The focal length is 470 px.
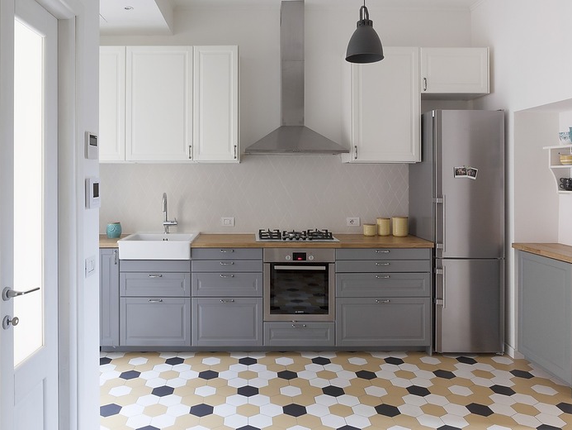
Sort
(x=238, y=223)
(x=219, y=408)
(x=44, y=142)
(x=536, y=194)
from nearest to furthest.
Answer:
(x=44, y=142) → (x=219, y=408) → (x=536, y=194) → (x=238, y=223)

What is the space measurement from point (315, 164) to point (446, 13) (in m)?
1.88

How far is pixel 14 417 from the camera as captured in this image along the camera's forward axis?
5.43ft

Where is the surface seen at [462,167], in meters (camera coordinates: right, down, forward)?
(1.41, -0.38, 3.77)

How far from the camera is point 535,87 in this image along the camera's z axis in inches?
136

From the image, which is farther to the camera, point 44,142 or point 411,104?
point 411,104

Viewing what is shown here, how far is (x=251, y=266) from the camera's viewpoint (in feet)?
12.5

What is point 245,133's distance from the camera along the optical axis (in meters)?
4.40

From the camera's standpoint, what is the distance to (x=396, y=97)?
4.05 metres

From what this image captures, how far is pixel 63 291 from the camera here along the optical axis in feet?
6.71

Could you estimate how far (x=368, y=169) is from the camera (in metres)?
4.47

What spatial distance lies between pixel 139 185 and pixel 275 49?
70.1 inches

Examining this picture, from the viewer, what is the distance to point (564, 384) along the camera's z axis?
3.18m

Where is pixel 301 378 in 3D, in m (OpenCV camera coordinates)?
(0.11, 1.16, 3.37)

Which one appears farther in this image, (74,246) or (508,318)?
(508,318)

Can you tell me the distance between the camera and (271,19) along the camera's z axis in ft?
14.4

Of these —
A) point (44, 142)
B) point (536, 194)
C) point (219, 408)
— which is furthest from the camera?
point (536, 194)

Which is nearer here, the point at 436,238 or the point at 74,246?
the point at 74,246

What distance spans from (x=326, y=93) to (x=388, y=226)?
1.36 meters

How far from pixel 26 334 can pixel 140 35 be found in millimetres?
3317

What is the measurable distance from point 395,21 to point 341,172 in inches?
58.8

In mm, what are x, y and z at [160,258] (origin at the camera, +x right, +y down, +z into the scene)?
(-997, 345, 3777)

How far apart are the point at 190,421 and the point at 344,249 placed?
1.75 meters
